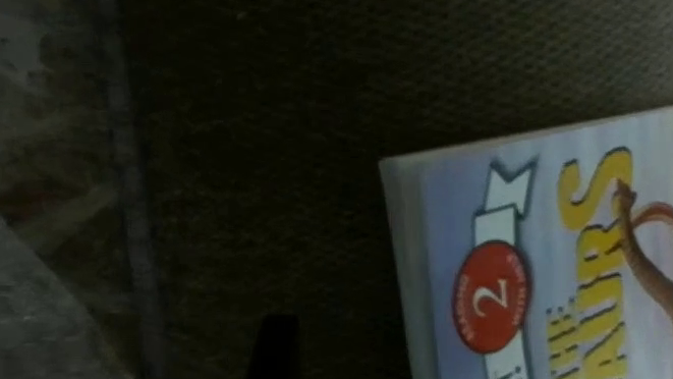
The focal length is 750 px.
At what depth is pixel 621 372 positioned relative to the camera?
7.83 inches

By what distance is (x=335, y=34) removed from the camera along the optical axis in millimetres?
194

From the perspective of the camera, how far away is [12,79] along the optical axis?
9.54 inches

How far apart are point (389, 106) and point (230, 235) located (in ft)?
0.210

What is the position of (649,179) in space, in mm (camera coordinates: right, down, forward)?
(86, -3, 205)

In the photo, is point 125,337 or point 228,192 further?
point 125,337

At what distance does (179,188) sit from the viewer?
236 millimetres

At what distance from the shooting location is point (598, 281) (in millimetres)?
191

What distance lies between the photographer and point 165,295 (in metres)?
0.259

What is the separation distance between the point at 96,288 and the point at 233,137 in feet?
0.289

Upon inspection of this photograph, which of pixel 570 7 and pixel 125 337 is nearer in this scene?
pixel 570 7

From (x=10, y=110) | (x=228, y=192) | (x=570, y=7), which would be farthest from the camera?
(x=10, y=110)

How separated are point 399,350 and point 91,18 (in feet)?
0.496

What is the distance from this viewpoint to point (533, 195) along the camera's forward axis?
173 mm

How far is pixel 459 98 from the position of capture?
0.190m

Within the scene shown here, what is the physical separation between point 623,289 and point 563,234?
3.3cm

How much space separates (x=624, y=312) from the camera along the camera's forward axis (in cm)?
19.9

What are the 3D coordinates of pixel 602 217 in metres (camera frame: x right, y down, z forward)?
(0.069, 0.007, 0.191)

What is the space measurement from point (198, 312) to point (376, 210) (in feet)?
0.259

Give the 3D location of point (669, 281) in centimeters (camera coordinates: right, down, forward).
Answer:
(9.7, 2.7, 21.4)

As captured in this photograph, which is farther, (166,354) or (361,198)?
(166,354)

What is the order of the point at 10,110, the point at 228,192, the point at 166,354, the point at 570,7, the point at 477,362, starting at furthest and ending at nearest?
1. the point at 166,354
2. the point at 10,110
3. the point at 228,192
4. the point at 570,7
5. the point at 477,362
